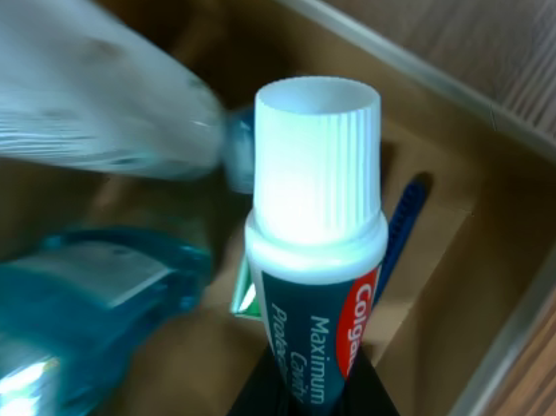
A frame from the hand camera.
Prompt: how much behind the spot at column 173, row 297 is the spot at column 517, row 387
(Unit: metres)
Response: 0.033 meters.

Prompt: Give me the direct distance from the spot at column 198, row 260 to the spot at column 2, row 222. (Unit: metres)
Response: 0.085 meters.

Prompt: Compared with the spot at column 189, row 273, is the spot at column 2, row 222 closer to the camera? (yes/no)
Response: Yes.

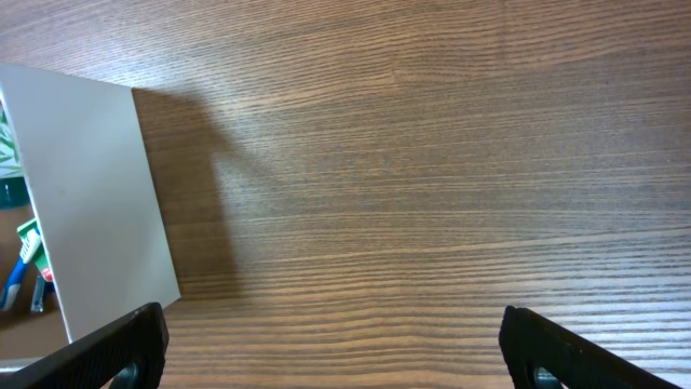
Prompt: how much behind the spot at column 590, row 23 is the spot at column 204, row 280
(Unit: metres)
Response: 0.078 meters.

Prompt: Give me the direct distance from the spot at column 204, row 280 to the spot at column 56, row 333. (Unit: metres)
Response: 0.115 meters.

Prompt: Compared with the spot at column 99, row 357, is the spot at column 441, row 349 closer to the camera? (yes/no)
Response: No.

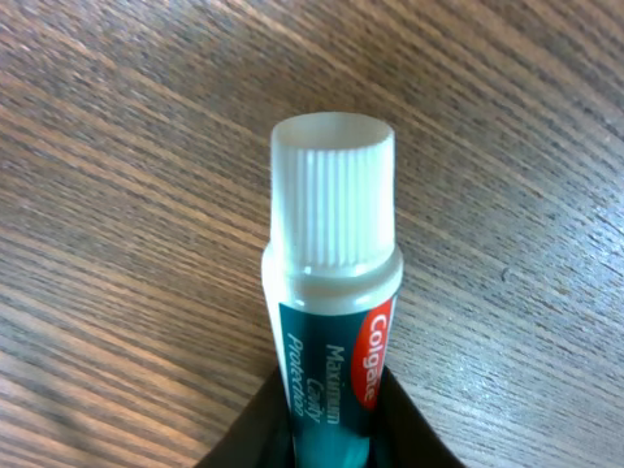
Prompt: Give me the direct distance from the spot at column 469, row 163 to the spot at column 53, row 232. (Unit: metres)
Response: 0.077 meters.

